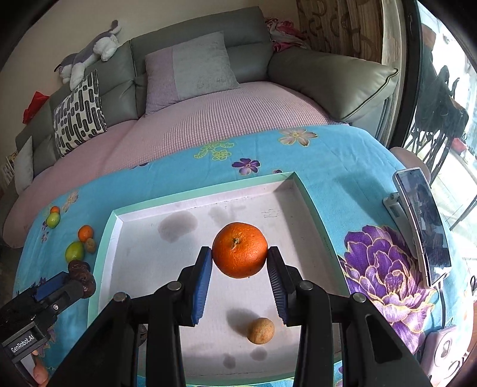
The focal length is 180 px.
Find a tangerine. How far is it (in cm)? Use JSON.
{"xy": [239, 246], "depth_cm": 11.1}
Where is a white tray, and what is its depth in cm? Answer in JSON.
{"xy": [149, 239], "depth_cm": 23.9}
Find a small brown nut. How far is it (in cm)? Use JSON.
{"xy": [261, 328], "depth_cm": 13.2}
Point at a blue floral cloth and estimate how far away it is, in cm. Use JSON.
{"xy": [345, 170], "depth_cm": 26.6}
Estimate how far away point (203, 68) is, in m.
0.58
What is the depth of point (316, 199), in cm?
23.8
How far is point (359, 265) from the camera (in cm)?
16.7
